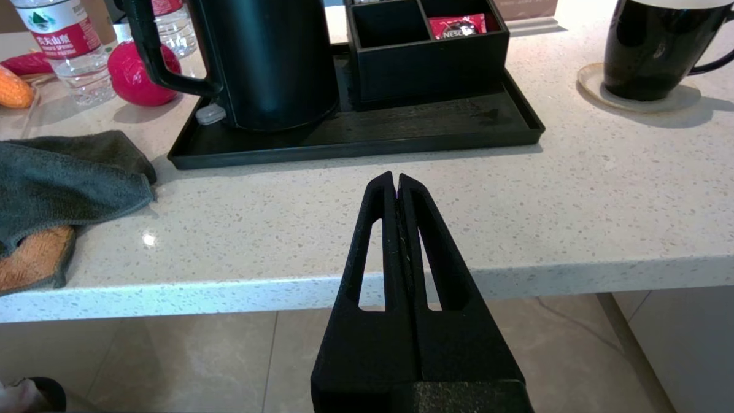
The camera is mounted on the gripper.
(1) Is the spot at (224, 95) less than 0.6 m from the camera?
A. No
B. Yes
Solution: B
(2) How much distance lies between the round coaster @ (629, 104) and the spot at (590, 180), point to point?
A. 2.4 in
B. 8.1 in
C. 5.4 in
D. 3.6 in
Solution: C
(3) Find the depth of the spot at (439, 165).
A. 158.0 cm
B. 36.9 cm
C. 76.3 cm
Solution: B
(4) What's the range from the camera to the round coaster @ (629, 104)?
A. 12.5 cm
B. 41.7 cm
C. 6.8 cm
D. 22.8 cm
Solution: B
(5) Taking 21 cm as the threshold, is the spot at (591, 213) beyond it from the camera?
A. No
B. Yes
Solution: B
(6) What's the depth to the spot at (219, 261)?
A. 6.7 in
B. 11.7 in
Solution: B
